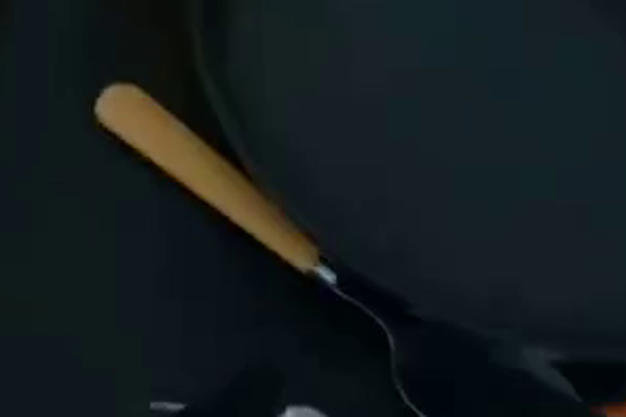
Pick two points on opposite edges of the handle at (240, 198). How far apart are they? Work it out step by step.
Actual size: about 9.4 cm
Endpoints: (102, 92), (318, 258)
Apparent size = sqrt((318 - 102)^2 + (258 - 92)^2) = 272 px
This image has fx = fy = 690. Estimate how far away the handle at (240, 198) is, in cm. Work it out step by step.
Distance from the camera = focal length * actual size / apparent size = 690 * 9.4 / 272 = 23.8 cm
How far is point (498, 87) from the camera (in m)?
0.270
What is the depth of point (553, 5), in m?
0.293
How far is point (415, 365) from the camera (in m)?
0.218
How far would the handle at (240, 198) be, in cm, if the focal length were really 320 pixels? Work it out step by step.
Distance from the camera = focal length * actual size / apparent size = 320 * 9.4 / 272 = 11.1 cm
